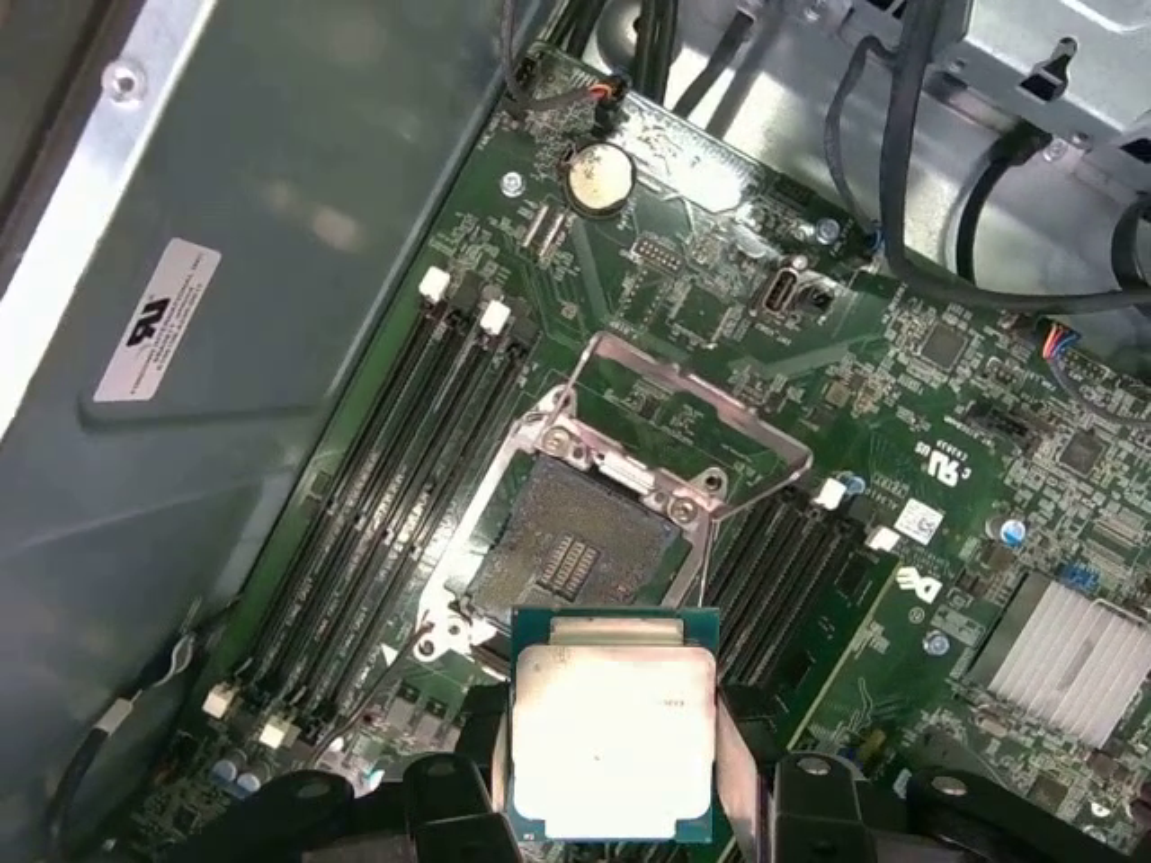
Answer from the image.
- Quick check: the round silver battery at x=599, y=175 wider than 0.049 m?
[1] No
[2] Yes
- 1
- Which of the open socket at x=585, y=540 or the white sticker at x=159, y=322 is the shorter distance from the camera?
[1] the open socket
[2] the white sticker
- 2
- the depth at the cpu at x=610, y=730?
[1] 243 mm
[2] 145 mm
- 2
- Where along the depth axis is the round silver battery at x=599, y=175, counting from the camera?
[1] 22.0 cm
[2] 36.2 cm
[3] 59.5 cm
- 1
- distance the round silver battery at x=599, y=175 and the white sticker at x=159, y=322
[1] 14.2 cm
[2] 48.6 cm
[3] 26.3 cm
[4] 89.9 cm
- 1
